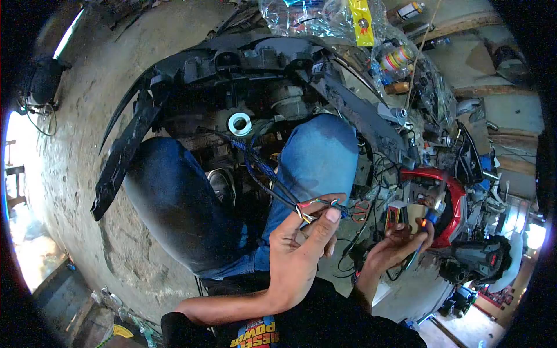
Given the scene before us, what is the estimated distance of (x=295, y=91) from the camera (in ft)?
0.654

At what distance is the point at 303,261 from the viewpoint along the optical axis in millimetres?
172

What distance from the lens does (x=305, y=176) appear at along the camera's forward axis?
0.243 m

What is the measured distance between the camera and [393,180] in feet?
2.403

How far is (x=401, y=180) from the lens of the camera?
74.0cm

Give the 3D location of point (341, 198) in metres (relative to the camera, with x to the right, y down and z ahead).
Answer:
(0.072, 0.026, 0.194)

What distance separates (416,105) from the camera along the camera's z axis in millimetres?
732

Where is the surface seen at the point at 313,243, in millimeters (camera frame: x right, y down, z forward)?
(36, 72, 176)

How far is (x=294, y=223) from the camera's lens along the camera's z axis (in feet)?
0.671

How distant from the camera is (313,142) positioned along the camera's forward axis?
0.225 m

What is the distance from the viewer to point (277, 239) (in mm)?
196

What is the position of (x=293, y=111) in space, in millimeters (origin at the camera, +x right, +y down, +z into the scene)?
(20, -83, 225)
